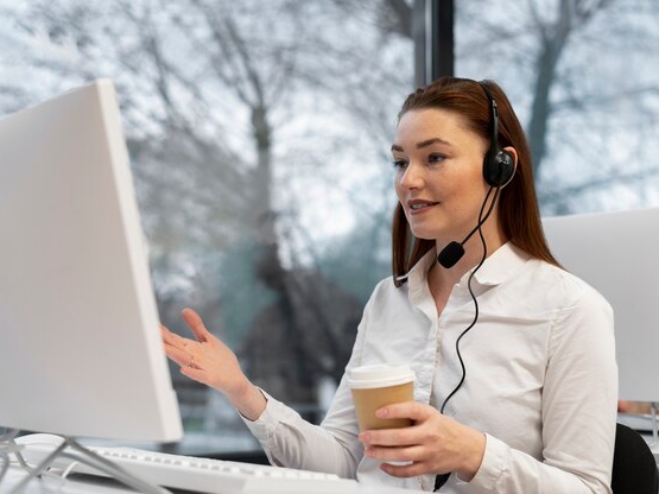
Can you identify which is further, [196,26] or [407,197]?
[196,26]

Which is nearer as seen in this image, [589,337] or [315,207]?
[589,337]

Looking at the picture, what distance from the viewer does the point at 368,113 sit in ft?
9.73

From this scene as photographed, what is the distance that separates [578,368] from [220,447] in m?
1.55

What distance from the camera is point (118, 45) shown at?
2.53 metres

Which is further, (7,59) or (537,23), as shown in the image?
(537,23)

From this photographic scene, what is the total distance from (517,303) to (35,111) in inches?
35.7

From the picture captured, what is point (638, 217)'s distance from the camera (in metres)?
1.75

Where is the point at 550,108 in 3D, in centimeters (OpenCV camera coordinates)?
(82, -51, 318)

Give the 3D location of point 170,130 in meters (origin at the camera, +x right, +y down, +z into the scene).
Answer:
(-0.49, -0.36, 2.62)

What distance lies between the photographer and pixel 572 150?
3.18 meters

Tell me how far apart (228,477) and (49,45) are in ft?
6.05

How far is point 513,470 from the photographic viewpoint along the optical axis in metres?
1.26

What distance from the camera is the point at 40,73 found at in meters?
2.40

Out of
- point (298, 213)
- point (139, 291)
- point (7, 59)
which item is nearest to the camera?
point (139, 291)

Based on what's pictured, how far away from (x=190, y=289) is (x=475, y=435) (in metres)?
1.53

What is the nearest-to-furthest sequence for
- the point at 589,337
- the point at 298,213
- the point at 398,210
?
the point at 589,337 → the point at 398,210 → the point at 298,213

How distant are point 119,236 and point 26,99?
1731mm

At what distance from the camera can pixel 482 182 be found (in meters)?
1.58

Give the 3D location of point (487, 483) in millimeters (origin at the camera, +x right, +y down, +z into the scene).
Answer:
(230, 344, 1247)

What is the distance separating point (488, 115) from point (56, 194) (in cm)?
94

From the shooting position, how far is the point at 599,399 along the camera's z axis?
4.36ft

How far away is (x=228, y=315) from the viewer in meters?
2.69
